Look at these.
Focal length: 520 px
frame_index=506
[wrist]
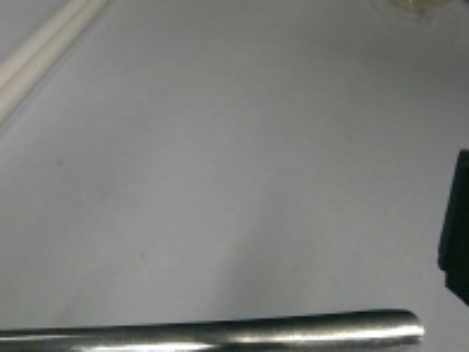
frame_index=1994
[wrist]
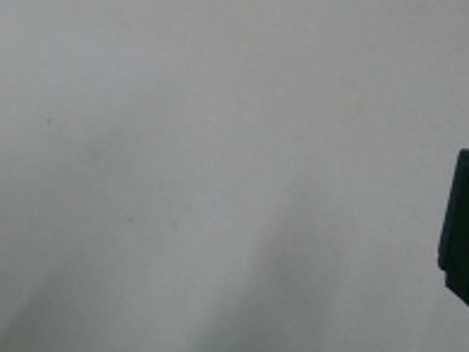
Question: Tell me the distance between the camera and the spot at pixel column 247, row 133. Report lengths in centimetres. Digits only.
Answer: 17.0

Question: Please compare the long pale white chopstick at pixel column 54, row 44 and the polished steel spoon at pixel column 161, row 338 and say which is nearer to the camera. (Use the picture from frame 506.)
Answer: polished steel spoon

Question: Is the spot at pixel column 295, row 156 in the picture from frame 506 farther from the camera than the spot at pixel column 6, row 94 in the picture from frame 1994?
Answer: yes

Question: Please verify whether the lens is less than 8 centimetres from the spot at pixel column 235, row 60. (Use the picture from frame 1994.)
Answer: no

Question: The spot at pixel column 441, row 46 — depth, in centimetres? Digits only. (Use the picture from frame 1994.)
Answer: 22.4

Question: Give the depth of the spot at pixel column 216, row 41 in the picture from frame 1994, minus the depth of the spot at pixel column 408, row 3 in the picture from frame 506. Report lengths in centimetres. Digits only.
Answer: -8.7

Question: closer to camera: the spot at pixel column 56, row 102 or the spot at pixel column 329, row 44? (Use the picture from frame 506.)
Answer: spot at pixel column 56, row 102

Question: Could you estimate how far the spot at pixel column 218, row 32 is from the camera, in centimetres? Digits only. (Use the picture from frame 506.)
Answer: 22.3

